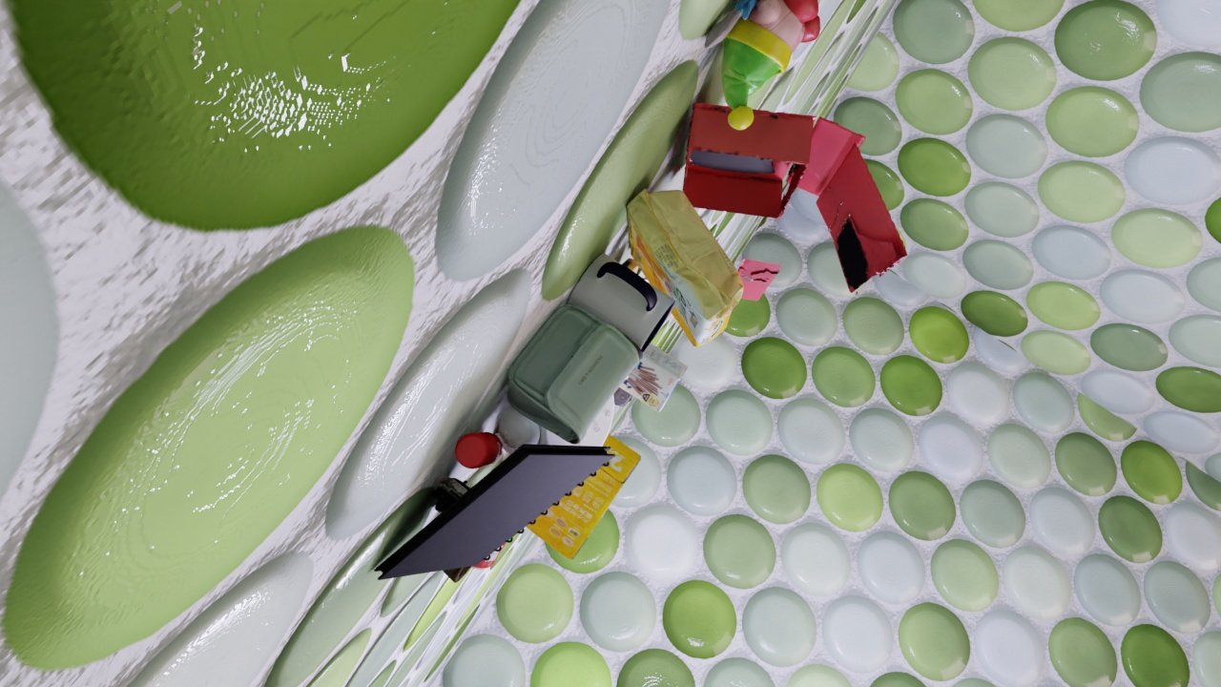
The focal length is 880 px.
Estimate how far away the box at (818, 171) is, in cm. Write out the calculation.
Endpoints: (688, 132), (906, 250)
Real size ≈ 28.2 cm
Apparent size = √((906 - 688)² + (250 - 132)²) = 248 px
Depth = focal length × real size / apparent size = 880 × 28.2 / 248 = 100.1 cm
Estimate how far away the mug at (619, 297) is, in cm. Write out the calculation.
Endpoints: (582, 274), (661, 327)
Real size ≈ 10.5 cm
Apparent size = √((661 - 582)² + (327 - 274)²) = 95 px
Depth = focal length × real size / apparent size = 880 × 10.5 / 95 = 97.3 cm
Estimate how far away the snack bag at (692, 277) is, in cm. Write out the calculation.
Endpoints: (636, 195), (726, 326)
Real size ≈ 18.4 cm
Apparent size = √((726 - 636)² + (326 - 195)²) = 159 px
Depth = focal length × real size / apparent size = 880 × 18.4 / 159 = 101.8 cm
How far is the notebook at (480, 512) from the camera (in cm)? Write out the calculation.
Endpoints: (378, 578), (614, 454)
Real size ≈ 28.5 cm
Apparent size = √((614 - 378)² + (578 - 454)²) = 267 px
Depth = focal length × real size / apparent size = 880 × 28.5 / 267 = 93.9 cm
